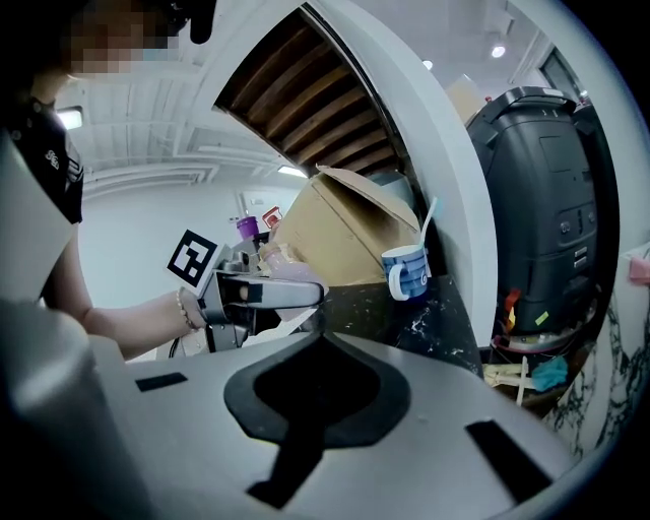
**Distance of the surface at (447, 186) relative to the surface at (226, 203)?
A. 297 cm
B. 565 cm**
A.

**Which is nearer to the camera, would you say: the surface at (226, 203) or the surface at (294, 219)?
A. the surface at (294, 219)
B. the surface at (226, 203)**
A.

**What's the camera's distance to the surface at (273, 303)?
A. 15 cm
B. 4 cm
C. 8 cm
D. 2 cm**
A.

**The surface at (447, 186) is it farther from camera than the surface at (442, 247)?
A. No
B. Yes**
A.

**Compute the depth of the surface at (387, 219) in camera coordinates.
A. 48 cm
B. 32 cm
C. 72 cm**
A.

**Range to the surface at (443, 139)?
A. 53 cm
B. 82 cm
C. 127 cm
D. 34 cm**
D.

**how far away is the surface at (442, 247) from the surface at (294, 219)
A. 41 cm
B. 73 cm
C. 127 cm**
C.

